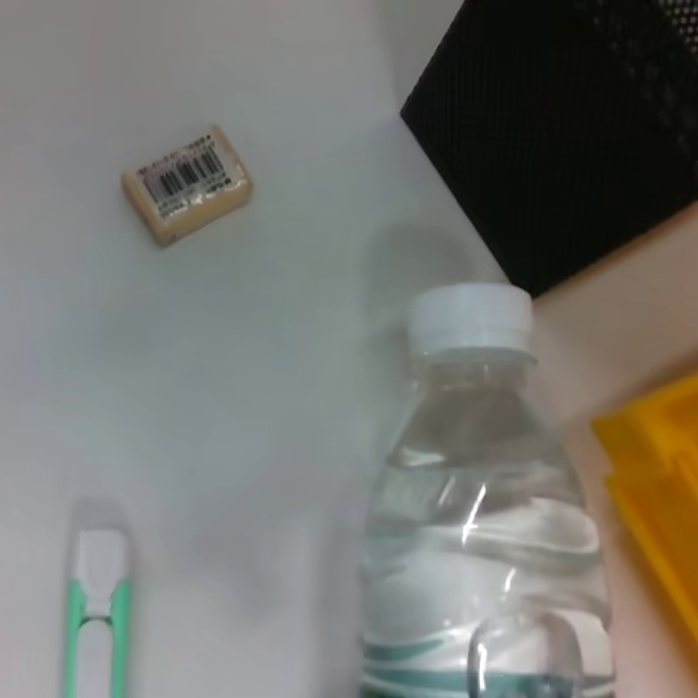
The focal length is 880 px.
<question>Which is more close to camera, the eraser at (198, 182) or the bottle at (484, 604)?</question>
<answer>bottle</answer>
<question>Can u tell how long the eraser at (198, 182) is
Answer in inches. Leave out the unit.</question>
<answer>1.3</answer>
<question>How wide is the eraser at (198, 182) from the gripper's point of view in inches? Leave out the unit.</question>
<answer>0.9</answer>
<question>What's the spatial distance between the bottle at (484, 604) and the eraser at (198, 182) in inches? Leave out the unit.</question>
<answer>5.4</answer>
